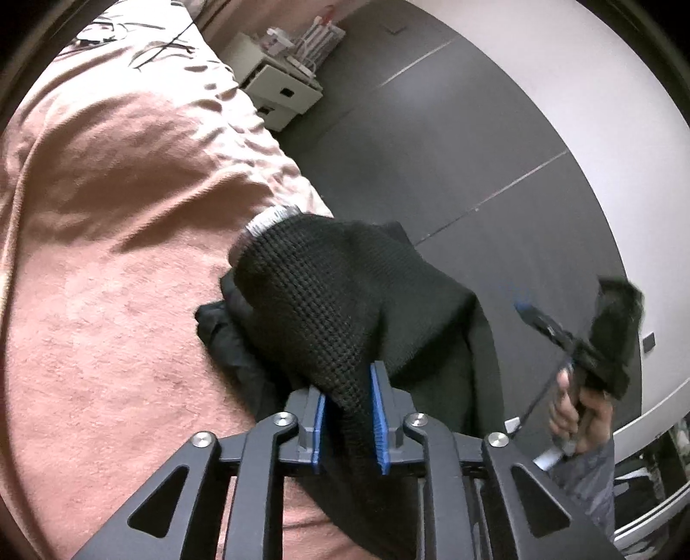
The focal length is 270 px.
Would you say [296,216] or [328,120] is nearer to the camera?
[296,216]

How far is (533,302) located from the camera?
2.948 feet

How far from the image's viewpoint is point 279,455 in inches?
2.58

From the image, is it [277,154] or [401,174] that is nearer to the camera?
[277,154]

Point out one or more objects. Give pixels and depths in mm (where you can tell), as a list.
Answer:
- black pants [345,297]: 112 mm
- brown bedspread [108,241]

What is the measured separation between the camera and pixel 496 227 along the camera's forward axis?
894 millimetres

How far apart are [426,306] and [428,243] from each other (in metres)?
0.972

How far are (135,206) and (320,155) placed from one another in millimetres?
1173

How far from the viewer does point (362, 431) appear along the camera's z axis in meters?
0.096

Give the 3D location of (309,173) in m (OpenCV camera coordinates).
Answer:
(-0.188, -0.610, 1.187)

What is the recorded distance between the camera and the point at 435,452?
0.201ft

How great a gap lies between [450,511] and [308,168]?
134.7 centimetres

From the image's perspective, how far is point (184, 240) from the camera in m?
0.159

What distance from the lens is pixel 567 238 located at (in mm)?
759

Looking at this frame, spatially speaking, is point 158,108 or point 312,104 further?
point 312,104

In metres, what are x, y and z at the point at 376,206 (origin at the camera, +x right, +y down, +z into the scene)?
(0.126, -0.400, 1.099)

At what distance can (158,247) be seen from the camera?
0.141 meters

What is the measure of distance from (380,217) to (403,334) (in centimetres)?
104.8
